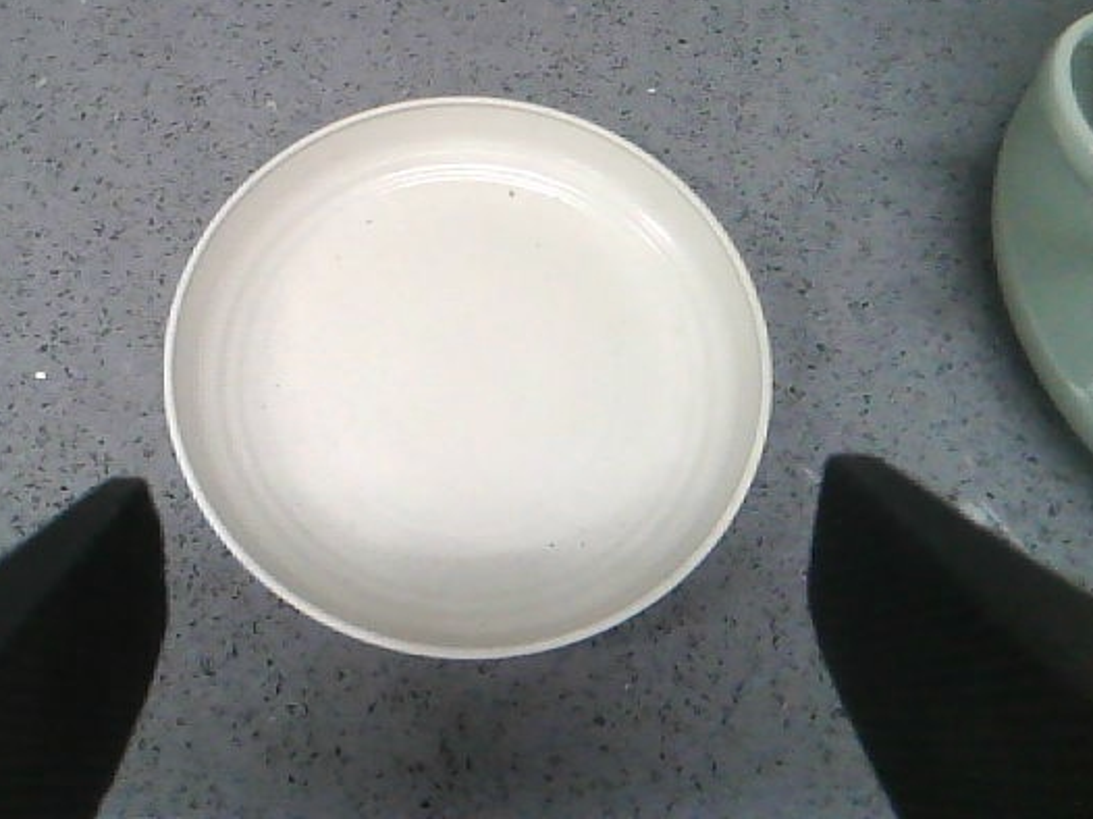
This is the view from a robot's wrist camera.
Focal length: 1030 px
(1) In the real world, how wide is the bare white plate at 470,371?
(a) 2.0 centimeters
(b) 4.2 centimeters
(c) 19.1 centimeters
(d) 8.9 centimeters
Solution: (c) 19.1 centimeters
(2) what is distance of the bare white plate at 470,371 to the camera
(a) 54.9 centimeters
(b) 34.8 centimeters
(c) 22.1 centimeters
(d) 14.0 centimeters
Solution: (b) 34.8 centimeters
